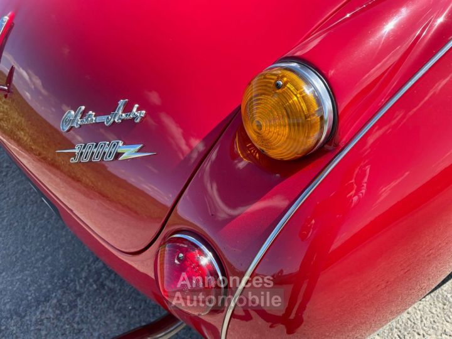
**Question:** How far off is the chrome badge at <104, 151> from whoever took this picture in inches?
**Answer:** 34.1

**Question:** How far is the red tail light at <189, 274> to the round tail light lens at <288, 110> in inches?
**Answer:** 8.1

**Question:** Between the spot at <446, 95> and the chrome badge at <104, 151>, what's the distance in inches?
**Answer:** 15.3

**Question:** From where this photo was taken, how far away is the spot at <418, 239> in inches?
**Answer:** 30.6

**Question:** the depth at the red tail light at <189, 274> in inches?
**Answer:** 30.7

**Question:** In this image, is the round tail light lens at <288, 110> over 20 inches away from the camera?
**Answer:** Yes.

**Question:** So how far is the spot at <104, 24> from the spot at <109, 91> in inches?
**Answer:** 3.9

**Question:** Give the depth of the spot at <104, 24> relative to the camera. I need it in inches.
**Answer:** 36.1

